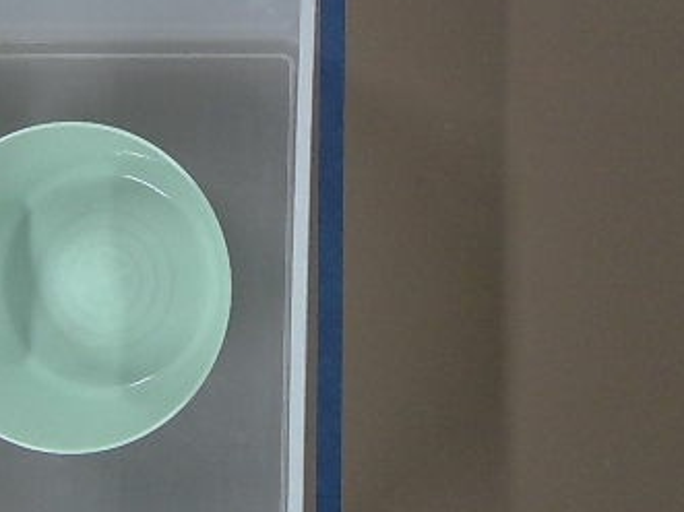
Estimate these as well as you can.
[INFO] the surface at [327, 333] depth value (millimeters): 386
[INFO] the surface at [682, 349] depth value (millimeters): 384
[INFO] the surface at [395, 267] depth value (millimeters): 385
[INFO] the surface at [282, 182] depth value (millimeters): 384
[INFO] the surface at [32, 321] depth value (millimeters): 378
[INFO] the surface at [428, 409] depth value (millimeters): 387
